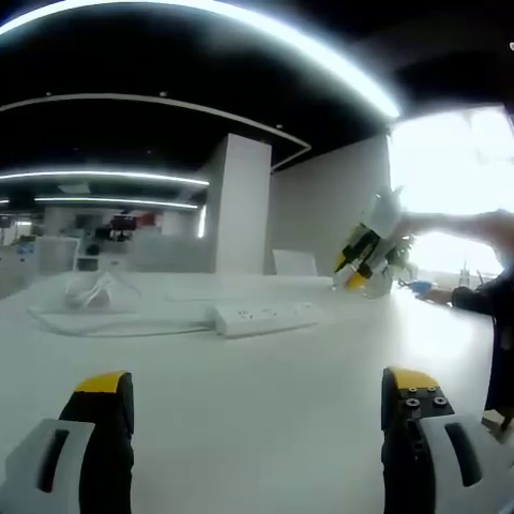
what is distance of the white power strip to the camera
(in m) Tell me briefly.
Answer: About 0.315 meters from the camera.
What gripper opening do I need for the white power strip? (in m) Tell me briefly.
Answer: The white power strip: about 0.042 meters.
